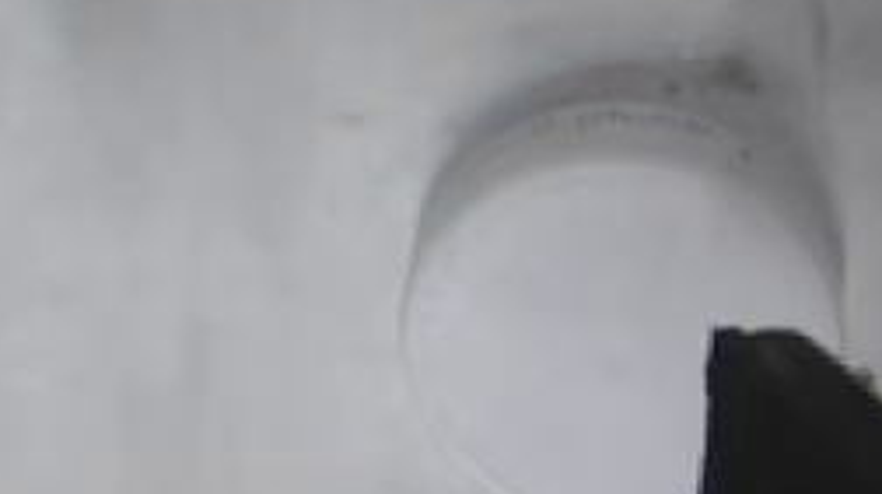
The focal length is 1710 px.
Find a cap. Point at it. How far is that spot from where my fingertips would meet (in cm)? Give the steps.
Where the fingertips would meet: at (299, 468), depth ≈ 12.1 cm
Cap: at (621, 310), depth ≈ 15.3 cm
Forward = object depth - fingertip depth = 15.3 - 12.1 = 3.2 cm
Right of the fingertips ≈ 2.8 cm
Down from the fingertips ≈ -0.7 cm
Straight-line distance = √(forward² + right² + down²) = √(3.2² + 2.8² + (-0.7)²) = 4.3 cm
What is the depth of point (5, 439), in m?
0.179
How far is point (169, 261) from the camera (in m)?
0.168
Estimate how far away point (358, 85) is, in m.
0.157
